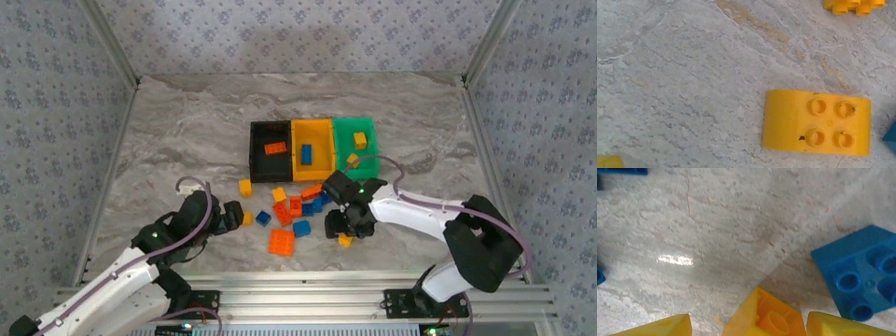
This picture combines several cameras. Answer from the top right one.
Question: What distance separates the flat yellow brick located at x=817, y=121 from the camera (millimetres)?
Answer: 176 millimetres

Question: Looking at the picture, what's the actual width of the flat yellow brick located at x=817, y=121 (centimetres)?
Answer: 3.1 centimetres

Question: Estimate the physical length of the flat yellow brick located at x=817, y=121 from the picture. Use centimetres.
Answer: 6.0 centimetres

